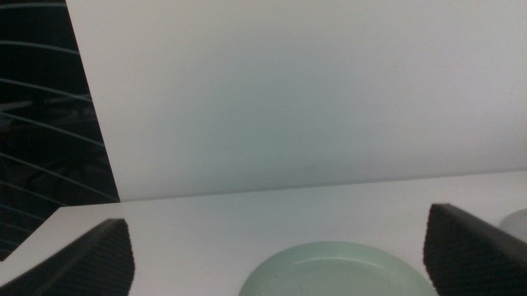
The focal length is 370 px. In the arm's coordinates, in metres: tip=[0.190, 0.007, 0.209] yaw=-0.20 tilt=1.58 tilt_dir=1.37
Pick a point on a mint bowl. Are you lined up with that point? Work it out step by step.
Mint bowl: pixel (342, 267)
Where the gripper would land if lowered straight down: below the image
Error right in the image ≈ 0.067 m
Error up in the image ≈ 0.230 m
Image right, in the arm's axes = (cos(yaw), sin(yaw)) = (cos(-0.20), sin(-0.20)) = (0.980, -0.199)
Image up, in the arm's axes = (-sin(yaw), cos(yaw)) = (0.199, 0.980)
Move = error right · image right + error up · image up = 0.067 · (0.980, -0.199) + 0.230 · (0.199, 0.980) = (0.111, 0.212) m
Goal = tip + move = (0.190, 0.007) + (0.111, 0.212) = (0.301, 0.219) m
Distance to move = √(0.111² + 0.212²) = 0.239 m
Lined up (within 0.02 m)? 0.239 ≥ 0.02, so no
